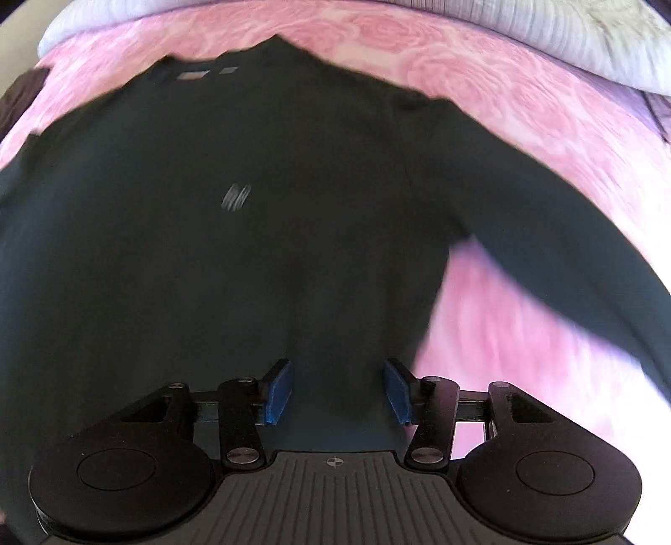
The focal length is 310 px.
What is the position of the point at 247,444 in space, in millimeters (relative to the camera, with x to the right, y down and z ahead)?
(-21, 34, 62)

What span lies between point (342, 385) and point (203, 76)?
39.8 cm

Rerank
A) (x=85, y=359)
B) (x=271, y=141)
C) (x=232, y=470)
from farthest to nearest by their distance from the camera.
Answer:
1. (x=271, y=141)
2. (x=85, y=359)
3. (x=232, y=470)

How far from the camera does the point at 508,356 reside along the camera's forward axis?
21.4 cm

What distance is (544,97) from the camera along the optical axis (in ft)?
1.066

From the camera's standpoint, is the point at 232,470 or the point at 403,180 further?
the point at 403,180

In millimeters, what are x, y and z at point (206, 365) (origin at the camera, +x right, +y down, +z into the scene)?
(-89, 49, 194)

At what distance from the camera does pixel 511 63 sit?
344 mm

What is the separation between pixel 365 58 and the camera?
0.322 meters

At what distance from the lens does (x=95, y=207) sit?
0.239 meters

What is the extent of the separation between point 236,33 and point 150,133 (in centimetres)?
24.9

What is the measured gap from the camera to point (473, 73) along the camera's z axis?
0.328 meters

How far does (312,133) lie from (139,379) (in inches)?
10.12

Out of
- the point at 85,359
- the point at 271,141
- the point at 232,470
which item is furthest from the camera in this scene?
the point at 271,141

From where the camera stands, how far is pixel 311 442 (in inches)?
6.62

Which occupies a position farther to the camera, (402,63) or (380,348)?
(402,63)

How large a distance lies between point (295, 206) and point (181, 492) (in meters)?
0.221

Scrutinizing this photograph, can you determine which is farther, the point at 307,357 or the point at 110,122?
the point at 110,122

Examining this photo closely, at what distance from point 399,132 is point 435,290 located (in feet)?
0.529

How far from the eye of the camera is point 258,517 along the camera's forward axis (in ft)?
0.134

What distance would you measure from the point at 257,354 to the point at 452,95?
1.170 ft

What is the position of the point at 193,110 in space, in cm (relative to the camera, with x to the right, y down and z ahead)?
(-16.3, -20.5, 28.2)

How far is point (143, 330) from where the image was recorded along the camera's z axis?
0.662ft
